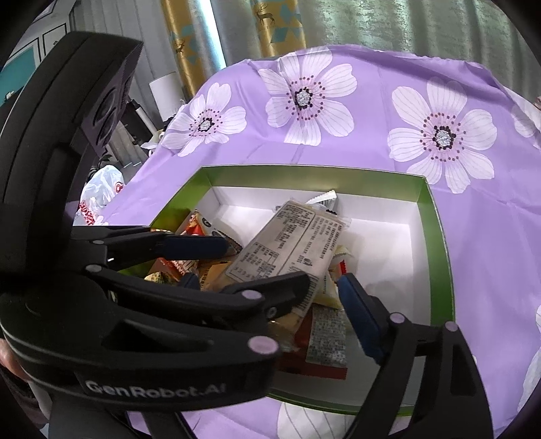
The point at column 220, row 154 and the point at column 207, row 248: which is further from the camera? -> point at column 220, row 154
In three-dimensional space, how far apart are the point at column 254, row 79 and the point at column 306, row 132, in mm? Number only. -> 186
Is it the case that the point at column 276, row 154 is closer to the camera than the point at column 336, row 316? (yes/no) -> no
